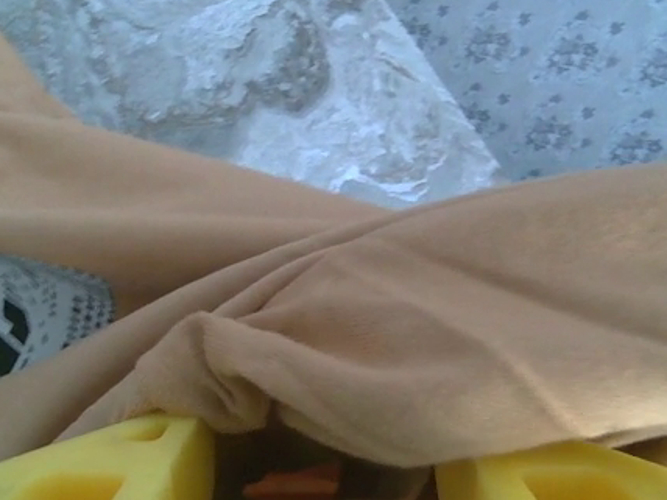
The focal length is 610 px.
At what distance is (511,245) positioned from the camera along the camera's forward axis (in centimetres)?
8.0

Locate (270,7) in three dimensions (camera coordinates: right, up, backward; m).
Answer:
(-0.050, 0.193, -0.471)

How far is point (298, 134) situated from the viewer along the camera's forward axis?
1.445ft

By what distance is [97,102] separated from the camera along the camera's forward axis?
0.338 meters

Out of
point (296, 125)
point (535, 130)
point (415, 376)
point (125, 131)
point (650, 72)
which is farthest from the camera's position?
point (535, 130)

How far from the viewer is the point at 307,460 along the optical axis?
0.092 meters

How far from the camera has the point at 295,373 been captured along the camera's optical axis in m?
0.075

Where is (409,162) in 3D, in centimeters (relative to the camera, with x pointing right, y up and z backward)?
(6.4, 7.4, -51.8)

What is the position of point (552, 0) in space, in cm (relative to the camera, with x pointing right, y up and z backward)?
(21.3, 24.3, -58.3)

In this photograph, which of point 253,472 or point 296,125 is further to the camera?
point 296,125

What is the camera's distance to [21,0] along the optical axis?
1.077 feet

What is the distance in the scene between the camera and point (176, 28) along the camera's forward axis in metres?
0.398

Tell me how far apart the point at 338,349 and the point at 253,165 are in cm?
33.2

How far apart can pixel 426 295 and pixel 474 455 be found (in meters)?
0.020

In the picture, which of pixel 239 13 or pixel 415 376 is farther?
pixel 239 13

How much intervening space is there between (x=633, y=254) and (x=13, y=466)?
7.8cm

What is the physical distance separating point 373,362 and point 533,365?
19mm

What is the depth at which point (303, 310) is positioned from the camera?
84 mm

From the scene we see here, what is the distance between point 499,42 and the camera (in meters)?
0.629

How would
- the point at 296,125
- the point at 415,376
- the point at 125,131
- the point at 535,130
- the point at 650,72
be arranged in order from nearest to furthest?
the point at 415,376, the point at 125,131, the point at 296,125, the point at 650,72, the point at 535,130

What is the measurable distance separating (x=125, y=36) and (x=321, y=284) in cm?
33.8

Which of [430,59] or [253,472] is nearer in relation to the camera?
[253,472]
